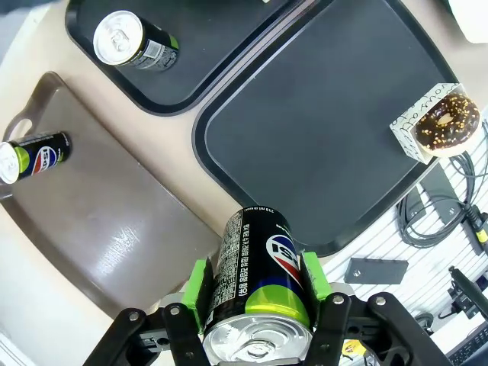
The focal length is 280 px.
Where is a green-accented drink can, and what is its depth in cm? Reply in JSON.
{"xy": [258, 322], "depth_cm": 9.3}
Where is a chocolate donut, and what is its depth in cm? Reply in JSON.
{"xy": [451, 122], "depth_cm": 24.7}
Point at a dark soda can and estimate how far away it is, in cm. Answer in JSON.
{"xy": [29, 155], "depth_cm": 26.2}
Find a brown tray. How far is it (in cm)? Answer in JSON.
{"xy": [109, 226], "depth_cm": 39.4}
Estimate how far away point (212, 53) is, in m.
0.309
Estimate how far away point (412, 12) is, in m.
0.270
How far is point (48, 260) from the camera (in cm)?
40.2
